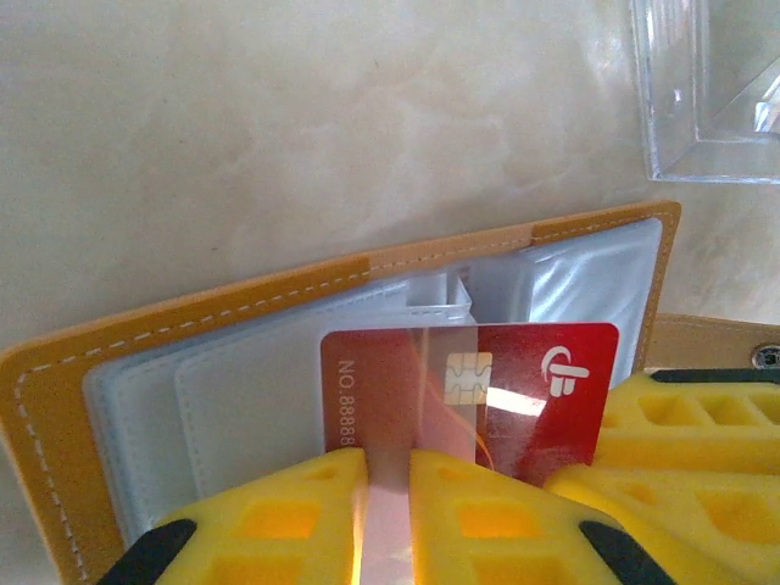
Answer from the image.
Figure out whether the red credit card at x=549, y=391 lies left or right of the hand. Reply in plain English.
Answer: To grasp the red credit card at x=549, y=391, the jaws have to slide right.
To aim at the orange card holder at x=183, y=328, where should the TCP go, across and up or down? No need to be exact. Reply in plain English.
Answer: Pointing the fingers straight at the orange card holder at x=183, y=328 calls for a shift of 3 cm left and 4 cm up.
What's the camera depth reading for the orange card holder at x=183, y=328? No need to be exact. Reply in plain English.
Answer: Relative to the camera, the orange card holder at x=183, y=328 sits at a depth of 7 cm.
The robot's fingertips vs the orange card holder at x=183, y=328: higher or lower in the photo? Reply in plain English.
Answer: The robot's fingertips are lower in the photo.
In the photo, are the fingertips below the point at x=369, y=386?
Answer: Yes.
